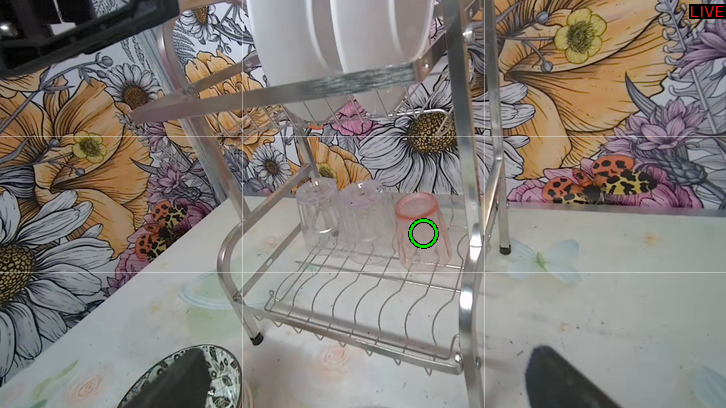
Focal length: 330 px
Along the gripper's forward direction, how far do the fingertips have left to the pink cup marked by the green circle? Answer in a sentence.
For the fingertips to be even with the pink cup marked by the green circle, the arm must advance 27.2 cm.
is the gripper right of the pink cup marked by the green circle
Nope.
